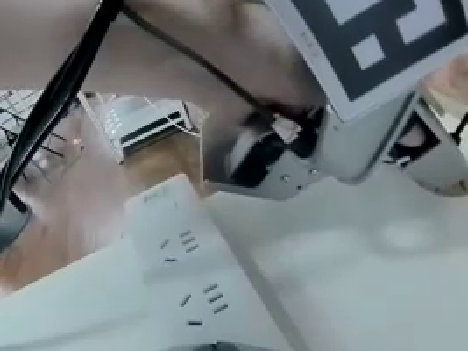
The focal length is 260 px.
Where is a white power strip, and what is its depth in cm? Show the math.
Pixel: (204, 299)
Opposite edges: (153, 310), (235, 259)
Size in pixels = √((235 − 153)² + (310 − 259)²) = 97 px
Real size ≈ 5.2 cm
Depth = focal length × real size ÷ size in pixels = 260 × 5.2 ÷ 97 = 13.9 cm
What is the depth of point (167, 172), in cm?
158.4
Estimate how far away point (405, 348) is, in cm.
10.6
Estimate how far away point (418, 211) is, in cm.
15.7
